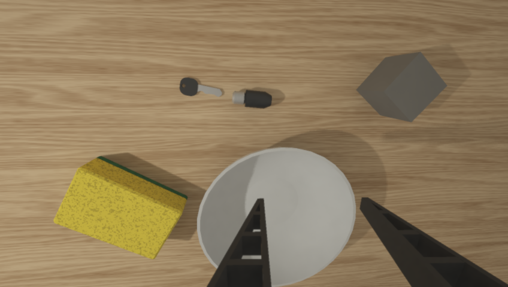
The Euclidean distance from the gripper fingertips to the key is 16.3 cm.
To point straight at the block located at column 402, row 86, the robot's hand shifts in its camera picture up.
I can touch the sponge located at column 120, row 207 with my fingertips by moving 17.4 cm left, 5.0 cm down and 6.3 cm forward.
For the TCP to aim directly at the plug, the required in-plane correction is 4.0 cm left and 5.4 cm up.
